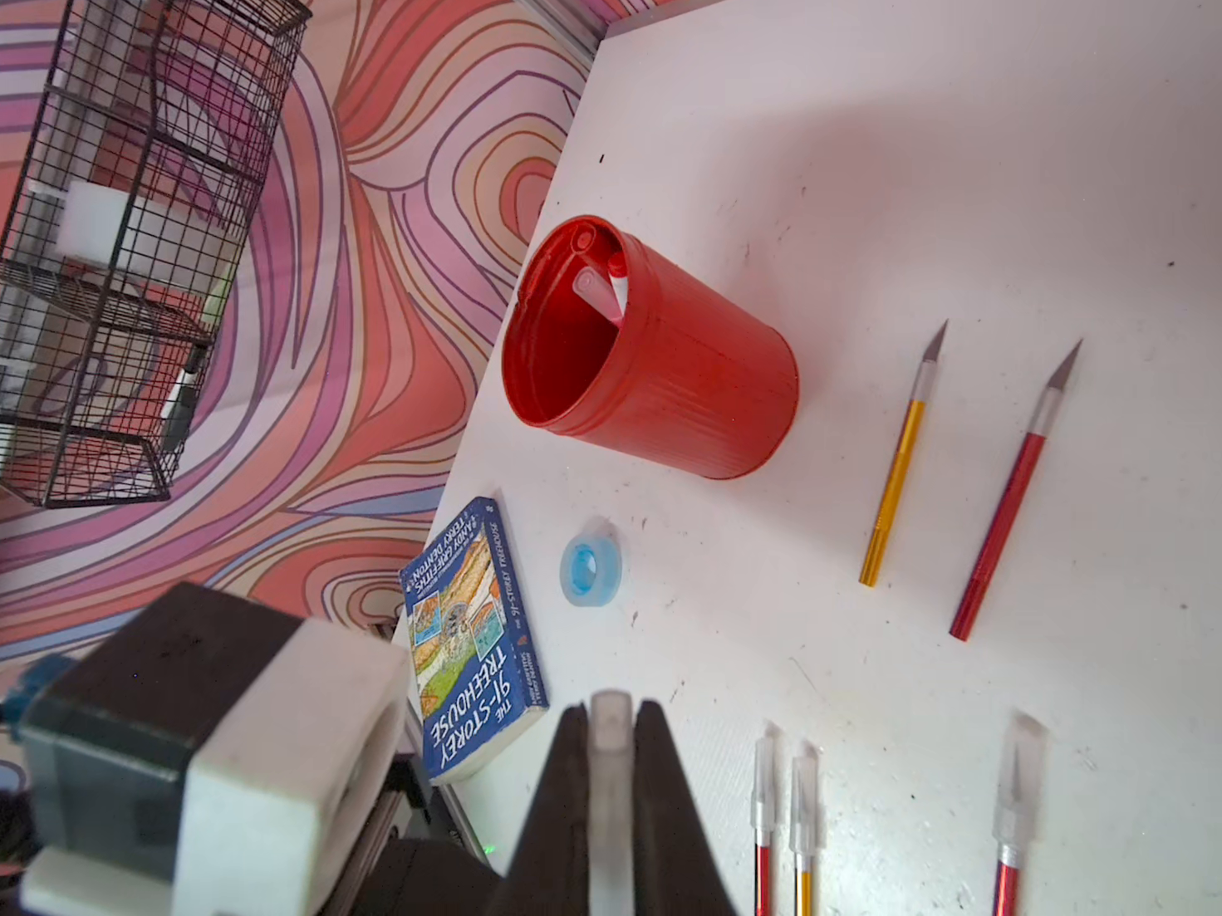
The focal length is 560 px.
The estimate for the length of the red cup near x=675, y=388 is 6.9 in.
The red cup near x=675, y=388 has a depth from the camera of 11.0 in.
